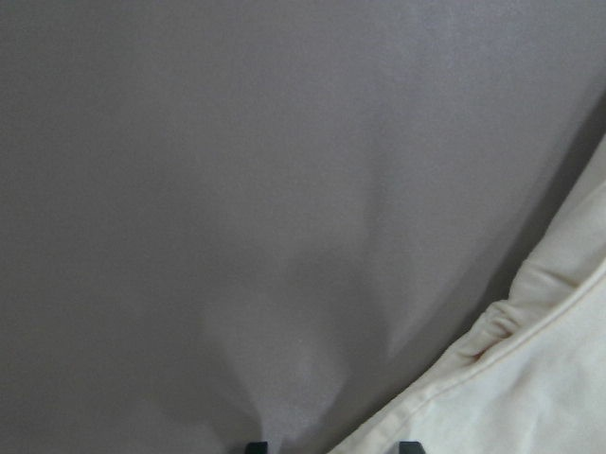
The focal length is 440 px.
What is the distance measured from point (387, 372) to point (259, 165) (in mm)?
88

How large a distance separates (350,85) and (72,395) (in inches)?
5.42

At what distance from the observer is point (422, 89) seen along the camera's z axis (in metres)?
0.158

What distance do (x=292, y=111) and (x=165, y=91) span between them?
4.1cm

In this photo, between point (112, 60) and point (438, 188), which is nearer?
point (112, 60)

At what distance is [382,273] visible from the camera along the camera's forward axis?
159 millimetres

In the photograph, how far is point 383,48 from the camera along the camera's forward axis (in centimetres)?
15.5

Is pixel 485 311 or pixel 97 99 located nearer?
pixel 97 99

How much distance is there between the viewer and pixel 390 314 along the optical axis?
0.160 meters

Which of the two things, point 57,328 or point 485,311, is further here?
point 485,311

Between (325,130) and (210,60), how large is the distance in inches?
1.73

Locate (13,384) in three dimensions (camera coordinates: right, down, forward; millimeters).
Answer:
(-90, 48, 137)

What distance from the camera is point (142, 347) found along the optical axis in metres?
0.144

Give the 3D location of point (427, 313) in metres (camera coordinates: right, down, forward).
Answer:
(0.046, 0.031, 0.163)

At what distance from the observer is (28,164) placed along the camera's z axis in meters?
0.134

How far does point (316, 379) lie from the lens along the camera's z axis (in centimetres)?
15.6

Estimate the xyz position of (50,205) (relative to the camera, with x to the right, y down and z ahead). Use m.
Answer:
(-0.078, -0.007, 0.136)

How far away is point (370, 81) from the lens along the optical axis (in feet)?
0.506

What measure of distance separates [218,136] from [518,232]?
117mm

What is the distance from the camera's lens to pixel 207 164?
0.475ft

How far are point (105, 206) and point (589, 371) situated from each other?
0.575 feet
